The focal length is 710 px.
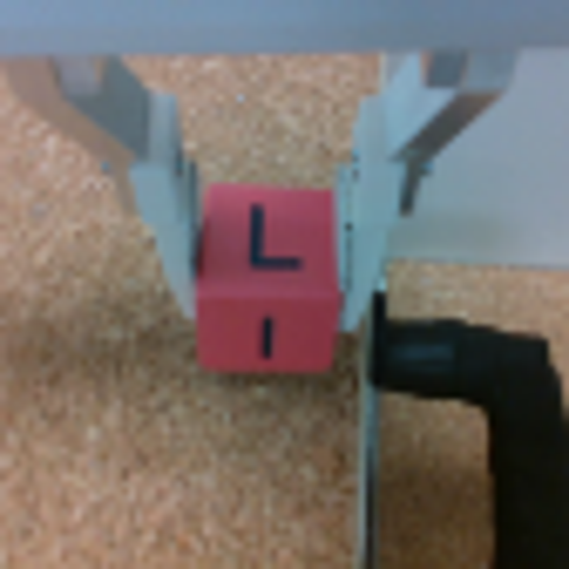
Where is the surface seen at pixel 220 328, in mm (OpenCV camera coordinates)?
(-18, 11, 185)

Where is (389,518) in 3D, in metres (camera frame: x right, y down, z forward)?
(0.056, 0.133, 0.407)

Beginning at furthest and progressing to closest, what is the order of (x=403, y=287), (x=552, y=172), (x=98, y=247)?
1. (x=403, y=287)
2. (x=552, y=172)
3. (x=98, y=247)

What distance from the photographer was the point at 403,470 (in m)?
0.42

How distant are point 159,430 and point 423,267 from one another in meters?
0.33

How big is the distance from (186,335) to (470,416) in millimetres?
272

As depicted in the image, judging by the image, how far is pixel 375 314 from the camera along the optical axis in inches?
10.86

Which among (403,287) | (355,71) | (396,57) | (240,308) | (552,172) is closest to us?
(240,308)

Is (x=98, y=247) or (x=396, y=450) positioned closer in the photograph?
(x=98, y=247)

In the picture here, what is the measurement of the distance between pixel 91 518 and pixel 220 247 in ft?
0.25

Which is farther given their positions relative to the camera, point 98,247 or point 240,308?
point 98,247

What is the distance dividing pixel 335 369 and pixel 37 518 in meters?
0.09

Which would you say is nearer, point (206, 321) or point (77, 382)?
point (206, 321)

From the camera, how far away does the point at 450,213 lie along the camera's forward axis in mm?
454

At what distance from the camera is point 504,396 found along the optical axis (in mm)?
263

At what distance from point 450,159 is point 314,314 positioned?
26.4 centimetres

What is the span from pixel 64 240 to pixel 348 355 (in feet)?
0.33

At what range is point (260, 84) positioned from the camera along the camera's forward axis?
0.905 ft

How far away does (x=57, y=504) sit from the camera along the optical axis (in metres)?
0.18

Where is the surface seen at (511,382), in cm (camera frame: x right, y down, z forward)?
(8.1, 3.6, 26.4)

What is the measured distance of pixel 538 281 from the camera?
1.584ft

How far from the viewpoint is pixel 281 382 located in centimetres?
20.0

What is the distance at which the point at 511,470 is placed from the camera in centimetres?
25.2
